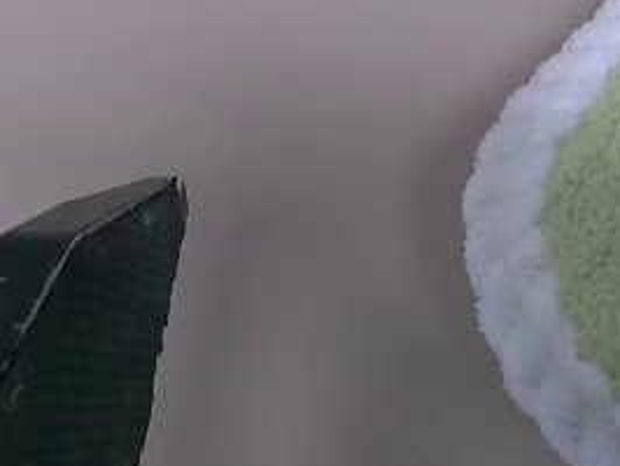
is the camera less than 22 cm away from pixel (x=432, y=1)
Yes
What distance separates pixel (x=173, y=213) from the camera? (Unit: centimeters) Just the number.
10.4
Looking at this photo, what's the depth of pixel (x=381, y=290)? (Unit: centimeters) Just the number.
14.6
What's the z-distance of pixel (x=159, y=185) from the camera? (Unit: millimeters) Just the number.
102
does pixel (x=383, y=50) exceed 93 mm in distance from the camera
Yes
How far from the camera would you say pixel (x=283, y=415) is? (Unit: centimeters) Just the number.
13.9
